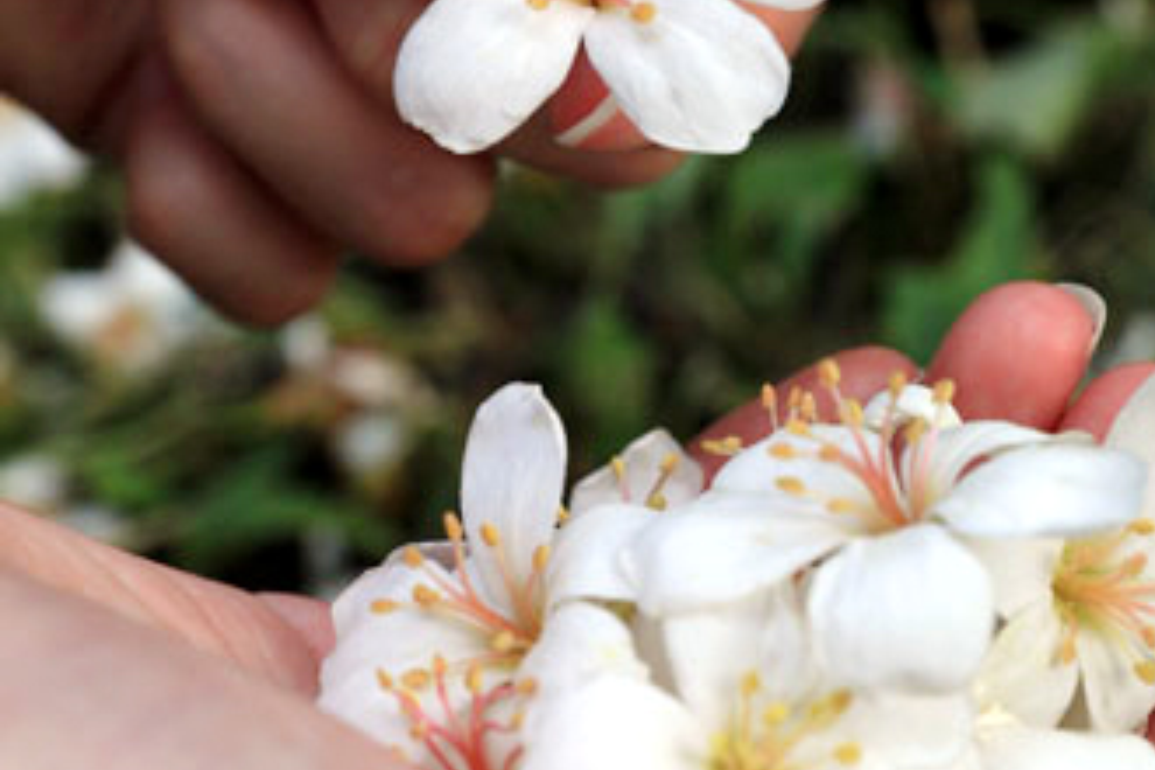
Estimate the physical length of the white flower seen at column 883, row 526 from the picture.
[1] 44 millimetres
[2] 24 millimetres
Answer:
[1] 44 millimetres
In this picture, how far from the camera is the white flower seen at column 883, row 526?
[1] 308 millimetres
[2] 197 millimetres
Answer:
[1] 308 millimetres
